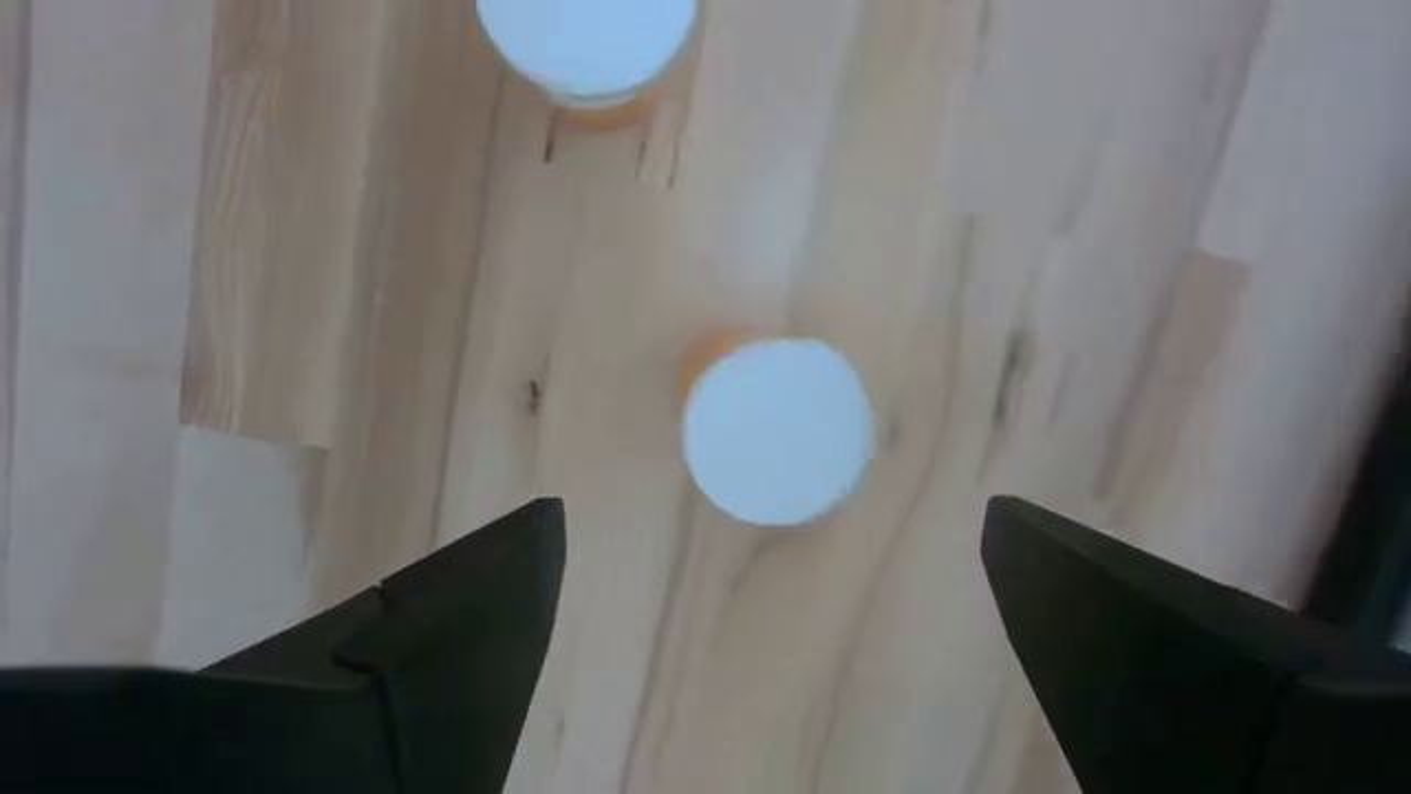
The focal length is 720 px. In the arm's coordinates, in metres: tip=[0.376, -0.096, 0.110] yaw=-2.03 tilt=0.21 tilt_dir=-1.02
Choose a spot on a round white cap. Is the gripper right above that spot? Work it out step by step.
Round white cap: at (774, 431)
Going straight down, the gripper lands at: (724, 437)
Error right in the image ≈ 0.012 m
Error up in the image ≈ 0.001 m
Image right, in the arm's axes = (cos(yaw), sin(yaw)) = (cos(-2.03), sin(-2.03)) = (-0.443, -0.896)
Image up, in the arm's axes = (-sin(yaw), cos(yaw)) = (0.896, -0.443)
Move = error right * image right + error up * image up = 0.012 * (-0.443, -0.896) + 0.001 * (0.896, -0.443) = (-0.004, -0.011) m
Goal = tip + move = (0.376, -0.096) + (-0.004, -0.011) = (0.372, -0.107) m
Distance to move = sqrt((-0.004)^2 + (-0.011)^2) = 0.012 m
Lined up (within 0.02 m)? 0.012 < 0.02, so yes
